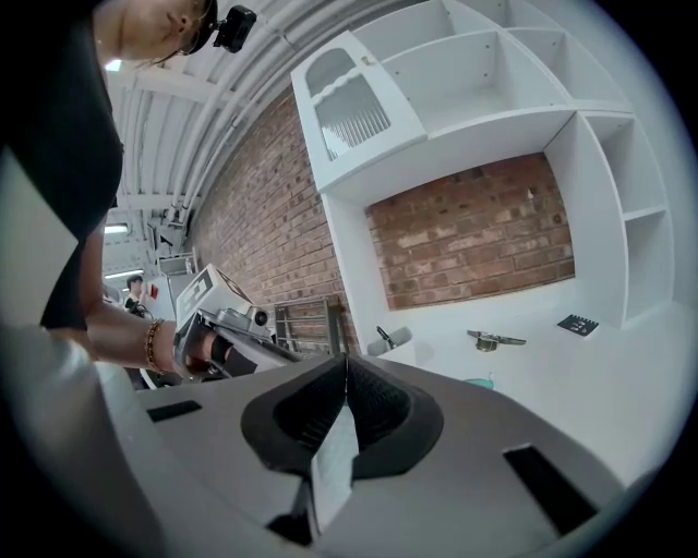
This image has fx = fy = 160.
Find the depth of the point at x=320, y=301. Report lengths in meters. 0.911 m.
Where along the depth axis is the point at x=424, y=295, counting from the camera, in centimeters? 62.6 cm.
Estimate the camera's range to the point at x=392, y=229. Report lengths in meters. 0.651 m.
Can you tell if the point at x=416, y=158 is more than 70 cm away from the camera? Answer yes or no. No.
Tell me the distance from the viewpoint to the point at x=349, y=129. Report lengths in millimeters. 345 mm.
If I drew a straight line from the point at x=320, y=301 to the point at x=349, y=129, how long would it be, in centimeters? 78.9 cm.
